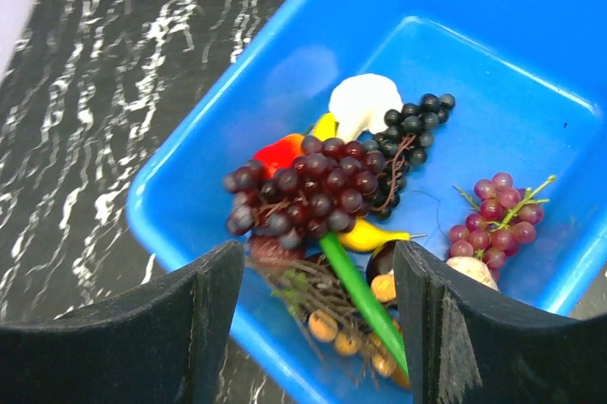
How far forward must the end effector still travel before its fingertips draw even with the blue bin at pixel (502, 93)? A rough figure will do.
=> The gripper's remaining advance to be level with the blue bin at pixel (502, 93) is 25 centimeters.
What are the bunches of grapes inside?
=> A blue plastic bin
So how far away from us is the point at pixel (363, 303) in this picture? A rough figure will do.
=> The estimated depth of the point at pixel (363, 303) from the camera is 27 centimeters.
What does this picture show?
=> A black gripper reaches over a blue plastic bin of what look like toy fruits and vegetables, including bunches of grapes, on a dark surface with white streaks.
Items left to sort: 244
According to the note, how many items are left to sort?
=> There are 244 items left to sort.
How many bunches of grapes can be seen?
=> Three
Tell me if the point at pixel (363, 303) is further right than the fingers.
=> yes
